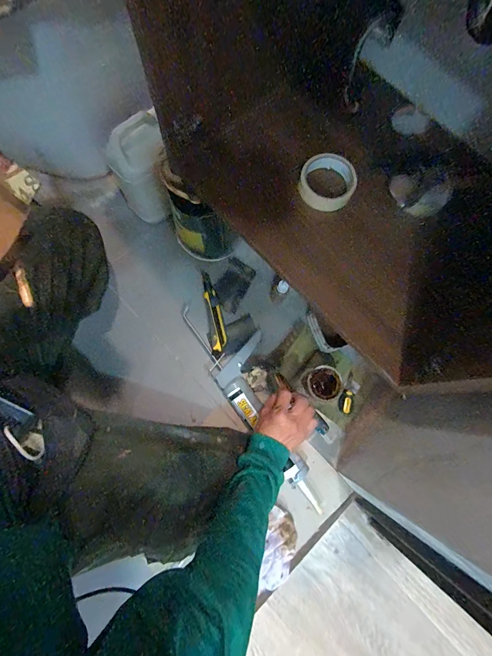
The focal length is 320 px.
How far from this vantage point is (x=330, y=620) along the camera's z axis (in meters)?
0.634

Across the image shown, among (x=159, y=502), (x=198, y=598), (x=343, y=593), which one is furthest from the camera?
(x=343, y=593)

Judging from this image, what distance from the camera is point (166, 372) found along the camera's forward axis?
0.726 m

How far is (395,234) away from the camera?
2.037 ft

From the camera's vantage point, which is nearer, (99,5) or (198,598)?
(198,598)

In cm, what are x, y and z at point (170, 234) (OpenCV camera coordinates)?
(-18.5, -22.8, 79.1)

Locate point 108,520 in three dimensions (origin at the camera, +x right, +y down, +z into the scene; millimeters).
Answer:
(-183, 256, 432)

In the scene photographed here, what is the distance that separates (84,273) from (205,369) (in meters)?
0.309

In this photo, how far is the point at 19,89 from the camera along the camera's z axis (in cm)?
53.8

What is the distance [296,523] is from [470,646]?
35.0cm

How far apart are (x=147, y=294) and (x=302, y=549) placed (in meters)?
0.635

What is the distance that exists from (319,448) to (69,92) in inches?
33.95

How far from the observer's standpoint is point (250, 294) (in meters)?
0.771

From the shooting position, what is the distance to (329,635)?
0.627 metres

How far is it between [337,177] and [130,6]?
0.369m

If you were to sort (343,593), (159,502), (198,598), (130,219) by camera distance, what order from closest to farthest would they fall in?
(198,598), (159,502), (343,593), (130,219)

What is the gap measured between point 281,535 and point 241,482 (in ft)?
0.814

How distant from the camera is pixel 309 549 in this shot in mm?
653

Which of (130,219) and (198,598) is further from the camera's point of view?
(130,219)

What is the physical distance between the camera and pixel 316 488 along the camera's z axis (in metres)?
0.686

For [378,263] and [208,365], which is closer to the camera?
[378,263]

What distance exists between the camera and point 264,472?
0.501 meters

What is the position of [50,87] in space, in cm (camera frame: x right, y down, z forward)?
(-34.2, -41.9, 56.7)
